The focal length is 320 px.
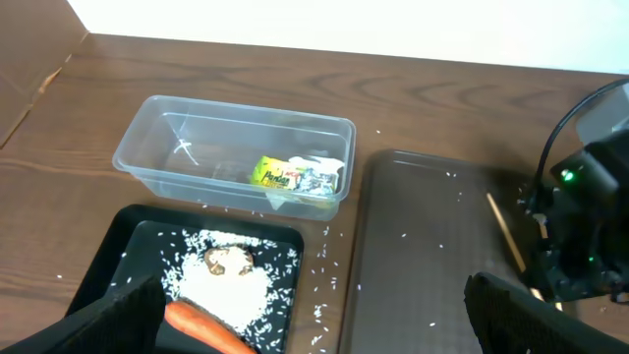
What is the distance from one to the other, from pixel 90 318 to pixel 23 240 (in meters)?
0.56

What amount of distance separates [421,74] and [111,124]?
1.964ft

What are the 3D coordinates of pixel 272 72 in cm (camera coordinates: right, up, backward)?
(-9.0, 21.2, -64.5)

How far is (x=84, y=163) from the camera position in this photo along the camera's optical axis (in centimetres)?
53.2

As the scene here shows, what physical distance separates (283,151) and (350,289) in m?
0.24

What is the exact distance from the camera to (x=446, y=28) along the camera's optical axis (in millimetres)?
608

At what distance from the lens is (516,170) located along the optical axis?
21.00 inches

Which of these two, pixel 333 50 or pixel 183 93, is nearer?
pixel 183 93

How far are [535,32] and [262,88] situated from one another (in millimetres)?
528

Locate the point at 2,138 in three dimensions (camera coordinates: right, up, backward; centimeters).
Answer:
(-55.2, 6.8, -55.5)

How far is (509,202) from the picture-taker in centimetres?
50.0

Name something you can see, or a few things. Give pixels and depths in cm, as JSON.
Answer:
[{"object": "carrot", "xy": [201, 329], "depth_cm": 39.0}]

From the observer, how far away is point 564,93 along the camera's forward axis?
622 mm

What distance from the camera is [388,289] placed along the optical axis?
43.6 centimetres

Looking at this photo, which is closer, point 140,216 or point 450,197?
point 140,216

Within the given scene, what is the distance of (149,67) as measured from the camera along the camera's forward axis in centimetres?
64.8

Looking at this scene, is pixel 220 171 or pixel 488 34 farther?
pixel 488 34

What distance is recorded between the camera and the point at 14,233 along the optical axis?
47.1cm
